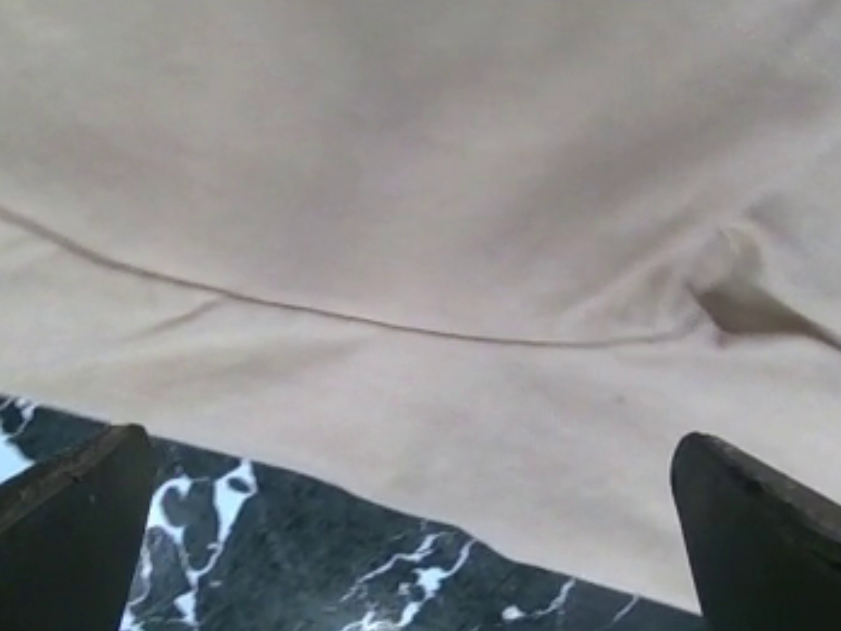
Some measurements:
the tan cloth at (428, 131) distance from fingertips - 8.8 centimetres
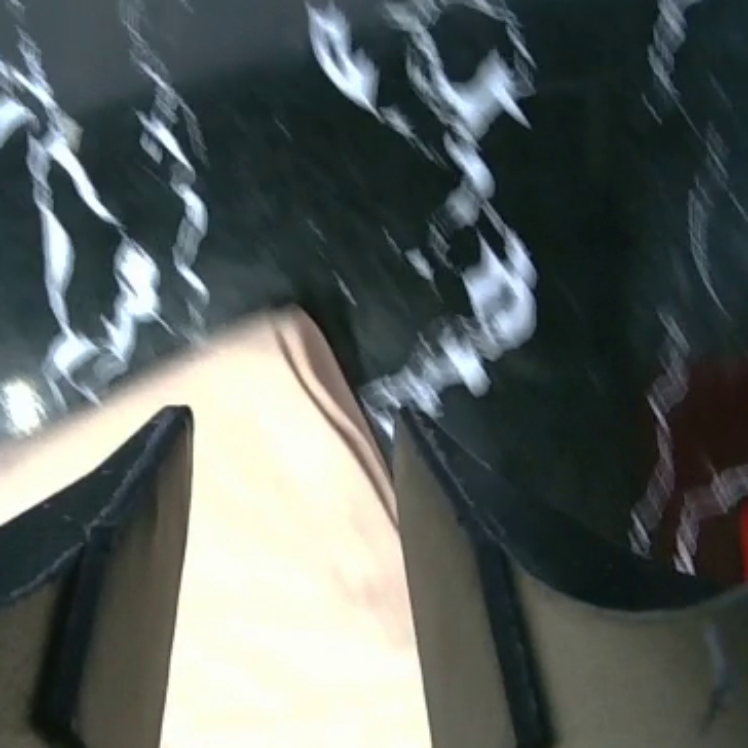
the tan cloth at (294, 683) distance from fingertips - 14.7 centimetres
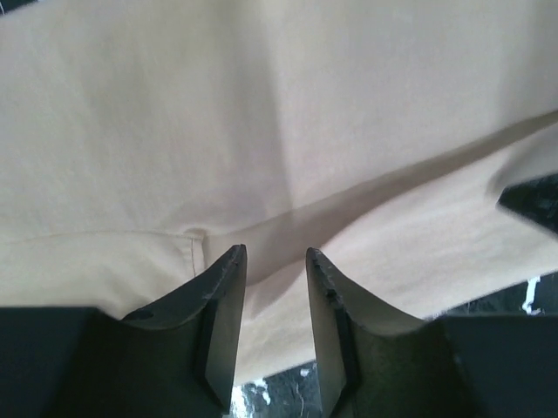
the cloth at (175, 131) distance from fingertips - 7.5 centimetres
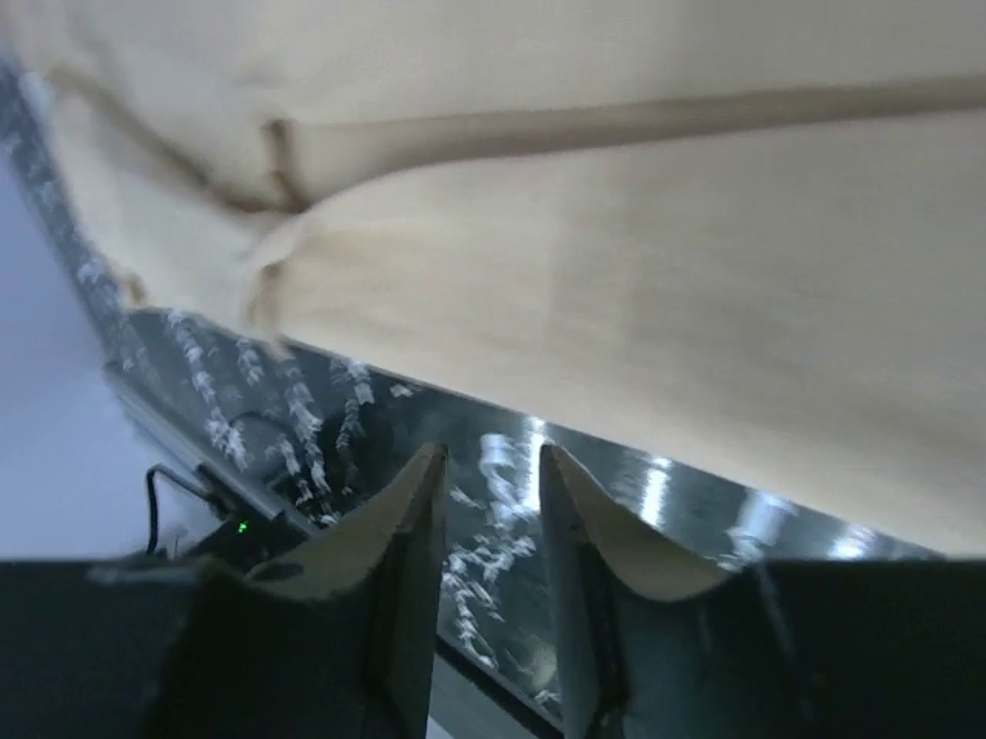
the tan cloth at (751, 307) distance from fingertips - 7.2 centimetres
